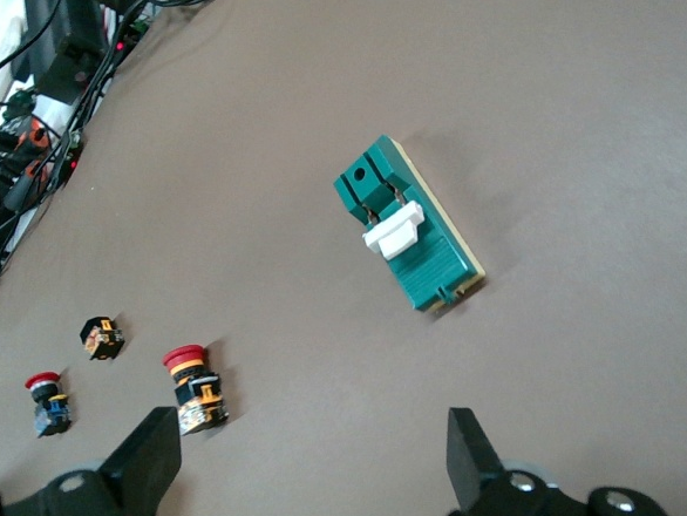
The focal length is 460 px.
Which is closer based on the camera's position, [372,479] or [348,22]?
[372,479]

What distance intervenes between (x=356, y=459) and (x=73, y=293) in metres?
0.503

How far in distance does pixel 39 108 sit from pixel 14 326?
1.287ft

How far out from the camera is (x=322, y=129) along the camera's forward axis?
0.385 metres

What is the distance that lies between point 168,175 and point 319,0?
252 mm

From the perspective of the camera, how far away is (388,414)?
31.0 cm

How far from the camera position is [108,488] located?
0.103 metres

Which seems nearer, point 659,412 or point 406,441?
point 659,412

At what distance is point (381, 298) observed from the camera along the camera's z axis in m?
0.326

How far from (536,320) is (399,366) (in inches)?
3.82

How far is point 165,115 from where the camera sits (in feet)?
1.792

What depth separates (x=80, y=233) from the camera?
64.5 cm

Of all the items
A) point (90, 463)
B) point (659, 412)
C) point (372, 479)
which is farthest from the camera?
point (90, 463)

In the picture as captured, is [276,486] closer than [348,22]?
Yes

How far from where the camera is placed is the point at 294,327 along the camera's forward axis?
0.374 meters

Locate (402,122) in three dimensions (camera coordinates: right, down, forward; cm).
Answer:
(4.4, -10.0, 33.7)

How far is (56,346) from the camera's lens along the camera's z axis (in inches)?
25.27

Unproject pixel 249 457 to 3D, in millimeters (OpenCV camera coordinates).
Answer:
(-80, 171, 384)

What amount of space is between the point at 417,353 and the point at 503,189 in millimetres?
120

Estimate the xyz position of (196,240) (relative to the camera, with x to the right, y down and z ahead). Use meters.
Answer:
(-0.152, -0.017, 0.473)

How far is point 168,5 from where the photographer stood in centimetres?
54.1

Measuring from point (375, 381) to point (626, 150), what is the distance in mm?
211

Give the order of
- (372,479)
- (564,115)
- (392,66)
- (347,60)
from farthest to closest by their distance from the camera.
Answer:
1. (347,60)
2. (392,66)
3. (372,479)
4. (564,115)
